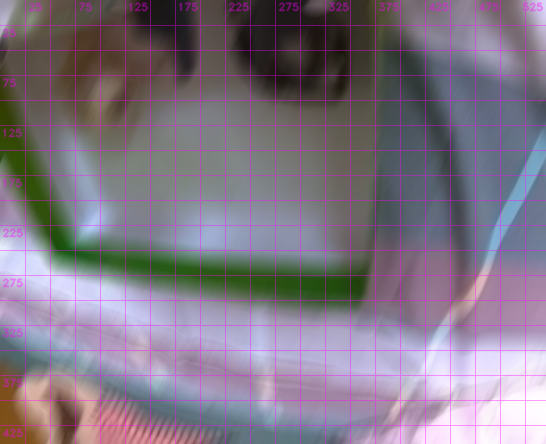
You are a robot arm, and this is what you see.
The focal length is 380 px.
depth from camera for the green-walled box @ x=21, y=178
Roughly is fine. Looks like 27 cm.
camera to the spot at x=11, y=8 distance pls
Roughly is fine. It's 22 cm away.
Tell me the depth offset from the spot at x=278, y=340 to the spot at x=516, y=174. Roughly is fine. -20 cm, approximately.
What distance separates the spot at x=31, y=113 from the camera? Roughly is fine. 26 cm or so.
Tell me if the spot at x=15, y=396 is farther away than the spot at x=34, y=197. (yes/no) Yes.
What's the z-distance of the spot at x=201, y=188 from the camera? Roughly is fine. 31 cm, roughly.
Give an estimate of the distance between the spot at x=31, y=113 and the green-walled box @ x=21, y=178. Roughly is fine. Straight line: 6 cm.
